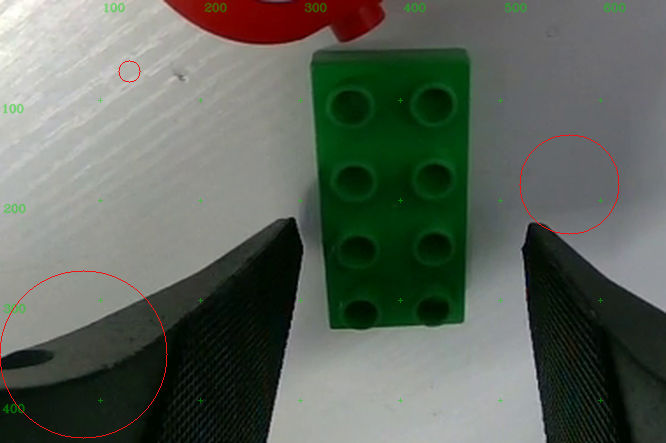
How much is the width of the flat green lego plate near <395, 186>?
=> 1.2 inches.
